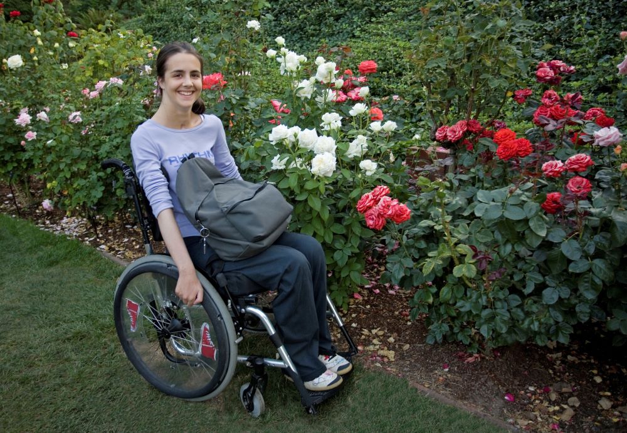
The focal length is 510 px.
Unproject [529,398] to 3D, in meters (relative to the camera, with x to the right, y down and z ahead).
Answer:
(0.88, 0.75, 2.07)

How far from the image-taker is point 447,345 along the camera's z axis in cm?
237

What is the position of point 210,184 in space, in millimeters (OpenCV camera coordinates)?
(-391, -122, 1929)

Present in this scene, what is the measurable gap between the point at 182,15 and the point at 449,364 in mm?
8733

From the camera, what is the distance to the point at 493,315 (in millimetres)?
2082

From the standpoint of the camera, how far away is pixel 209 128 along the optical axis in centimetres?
215

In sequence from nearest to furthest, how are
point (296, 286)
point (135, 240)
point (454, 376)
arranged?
point (296, 286) → point (454, 376) → point (135, 240)

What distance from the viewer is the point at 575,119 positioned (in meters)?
2.20

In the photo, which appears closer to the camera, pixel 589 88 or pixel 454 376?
pixel 454 376

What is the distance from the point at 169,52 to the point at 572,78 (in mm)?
3952

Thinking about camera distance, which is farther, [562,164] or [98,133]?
[98,133]

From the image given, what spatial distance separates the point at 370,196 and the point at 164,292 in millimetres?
916

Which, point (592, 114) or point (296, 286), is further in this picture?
point (592, 114)

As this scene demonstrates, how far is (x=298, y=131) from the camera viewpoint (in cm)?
221

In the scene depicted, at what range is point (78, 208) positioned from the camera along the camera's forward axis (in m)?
3.85

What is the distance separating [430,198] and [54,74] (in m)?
3.53

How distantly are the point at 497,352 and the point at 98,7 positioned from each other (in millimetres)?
11761

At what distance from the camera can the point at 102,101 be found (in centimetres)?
357

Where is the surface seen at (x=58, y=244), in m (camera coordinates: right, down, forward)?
(-1.78, 0.20, 3.53)

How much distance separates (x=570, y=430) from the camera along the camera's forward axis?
76.0 inches

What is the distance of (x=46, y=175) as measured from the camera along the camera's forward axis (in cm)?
386

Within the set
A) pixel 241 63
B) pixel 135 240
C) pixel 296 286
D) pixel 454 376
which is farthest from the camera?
pixel 135 240

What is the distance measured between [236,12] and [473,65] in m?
1.43
